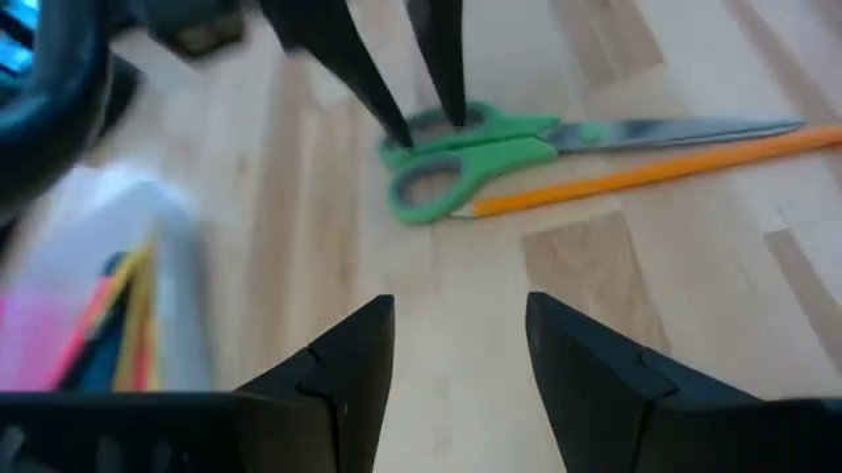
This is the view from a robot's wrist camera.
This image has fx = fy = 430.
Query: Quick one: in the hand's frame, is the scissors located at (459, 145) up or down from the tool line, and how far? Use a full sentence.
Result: The up/down move of the end effector in its own frame that lines it up with the scissors located at (459, 145) is 1.0 inches up.
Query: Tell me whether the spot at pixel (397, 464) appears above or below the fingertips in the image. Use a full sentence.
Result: The spot at pixel (397, 464) appears below the fingertips in the image.
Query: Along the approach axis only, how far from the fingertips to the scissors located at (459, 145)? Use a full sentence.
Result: The forward offset of the scissors located at (459, 145) from the gripper's fingertips along the gripper's axis is 5.5 inches.
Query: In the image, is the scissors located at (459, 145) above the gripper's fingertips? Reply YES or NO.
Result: YES.
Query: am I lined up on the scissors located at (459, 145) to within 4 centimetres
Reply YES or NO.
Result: YES.
